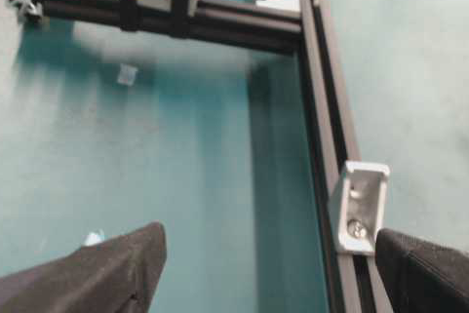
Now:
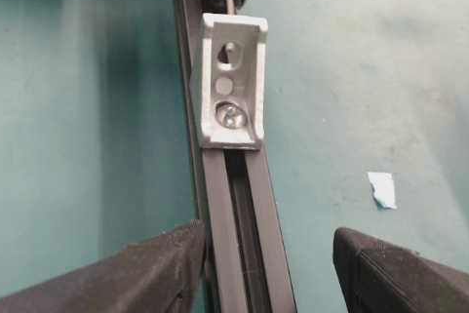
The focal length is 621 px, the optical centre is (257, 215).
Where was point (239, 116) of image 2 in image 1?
[363, 230]
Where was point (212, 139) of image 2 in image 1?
[345, 247]
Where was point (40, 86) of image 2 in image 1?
[211, 189]
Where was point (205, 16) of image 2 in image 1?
[348, 163]
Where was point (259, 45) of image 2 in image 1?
[382, 183]
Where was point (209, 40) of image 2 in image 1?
[348, 180]
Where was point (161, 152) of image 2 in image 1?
[297, 244]
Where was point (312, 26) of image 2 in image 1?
[406, 143]
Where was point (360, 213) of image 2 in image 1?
hidden
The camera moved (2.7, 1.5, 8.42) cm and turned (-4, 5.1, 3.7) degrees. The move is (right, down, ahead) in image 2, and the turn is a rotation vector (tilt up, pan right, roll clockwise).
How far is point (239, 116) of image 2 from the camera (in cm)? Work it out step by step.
In image 1: (363, 230)
Lens distortion: small
With the camera's turn undone = (363, 230) rotated by (4, -5.1, -3.7) degrees = (306, 182)
Parallax in x = 306 - 239 = 67 px
Pixels from centre = 306 - 257 = 49 px
Depth = (focal length · move right - pixels from centre · move ahead) / parallax = (621 · 2.7 - 49 · 8.42) / 67 = (1676.7 - 412.58) / 67 = 1264.12 / 67 = 18.9 cm
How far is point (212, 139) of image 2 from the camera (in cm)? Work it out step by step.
In image 1: (345, 247)
Lens distortion: small
With the camera's turn undone = (345, 247) rotated by (4, -5.1, -3.7) degrees = (290, 200)
Parallax in x = 290 - 212 = 78 px
Pixels from centre = 290 - 257 = 33 px
Depth = (focal length · move right - pixels from centre · move ahead) / parallax = (621 · 2.7 - 33 · 8.42) / 78 = (1676.7 - 277.86) / 78 = 1398.84 / 78 = 17.9 cm
